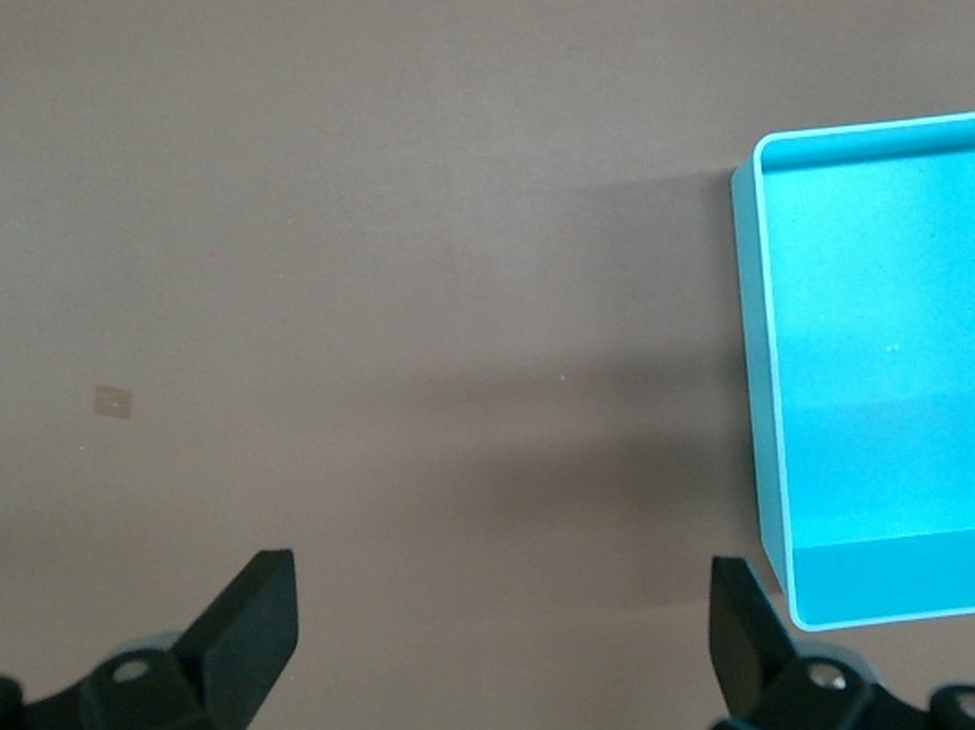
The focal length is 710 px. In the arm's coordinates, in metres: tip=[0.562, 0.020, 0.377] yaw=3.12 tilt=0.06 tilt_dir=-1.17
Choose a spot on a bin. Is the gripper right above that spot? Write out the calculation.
Bin: at (764, 424)
Going straight down, the gripper lands at: (549, 363)
Gap right in the picture ≈ 0.150 m
Gap up in the picture ≈ -0.038 m
Picture right, in the arm's axes = (cos(yaw), sin(yaw)) = (cos(3.12), sin(3.12)) = (-1.000, 0.022)
Picture up, in the arm's axes = (-sin(yaw), cos(yaw)) = (-0.022, -1.000)
Move = gap right * picture right + gap up * picture up = 0.150 * (-1.000, 0.022) + (-0.038) * (-0.022, -1.000) = (-0.149, 0.041) m
New position = tip + move = (0.562, 0.020) + (-0.149, 0.041) = (0.413, 0.061) m
Distance to move = sqrt((-0.149)^2 + 0.041^2) = 0.155 m
Lined up (within 0.02 m)? 0.155 >= 0.02, so no
